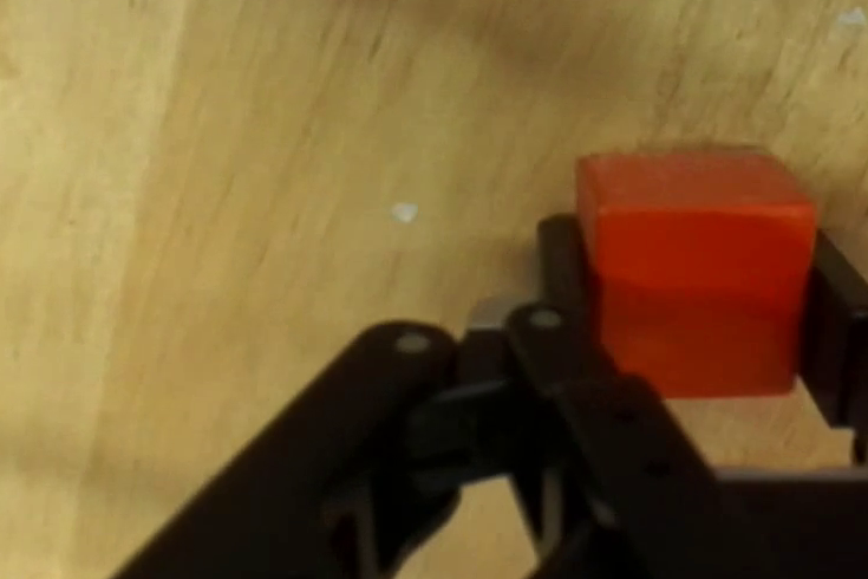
Operator: Quick check: width of the orange-red block at (699, 215)?
Robot: I'd say 3.5 centimetres.
Operator: How far into the scene is the orange-red block at (699, 215), counting from the camera?
Robot: About 13.6 centimetres.
